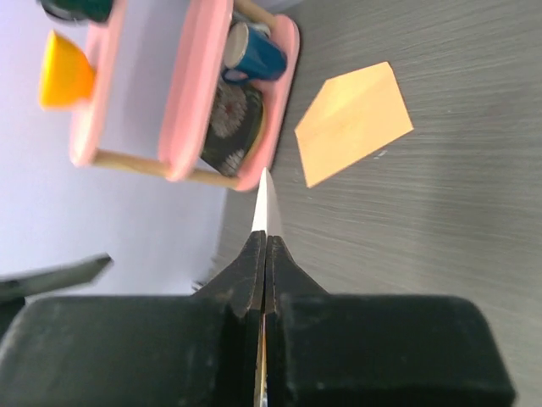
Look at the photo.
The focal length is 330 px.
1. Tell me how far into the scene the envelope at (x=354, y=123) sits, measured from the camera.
56 centimeters.
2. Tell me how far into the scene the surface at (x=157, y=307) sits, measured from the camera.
3 centimeters.
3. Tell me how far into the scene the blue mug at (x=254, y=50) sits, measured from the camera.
61 centimeters.
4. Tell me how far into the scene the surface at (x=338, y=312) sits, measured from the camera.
3 centimeters.
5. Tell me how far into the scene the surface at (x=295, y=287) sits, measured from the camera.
9 centimeters.
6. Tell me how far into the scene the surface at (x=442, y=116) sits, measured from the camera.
45 centimeters.
